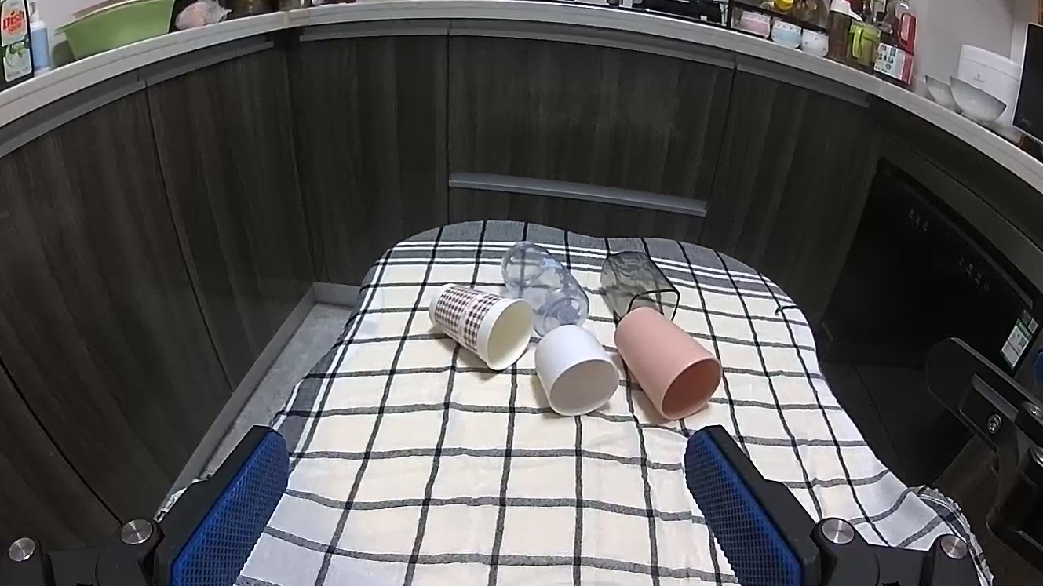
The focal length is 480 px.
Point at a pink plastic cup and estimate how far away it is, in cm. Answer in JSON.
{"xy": [667, 362], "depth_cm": 40.9}
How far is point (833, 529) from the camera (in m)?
0.062
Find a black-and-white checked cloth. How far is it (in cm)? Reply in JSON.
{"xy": [493, 546], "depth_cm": 31.7}
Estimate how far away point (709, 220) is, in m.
1.012
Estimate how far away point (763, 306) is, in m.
0.583
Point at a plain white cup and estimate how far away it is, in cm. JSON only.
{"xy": [575, 369], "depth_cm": 40.2}
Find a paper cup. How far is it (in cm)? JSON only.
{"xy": [481, 325], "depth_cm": 45.3}
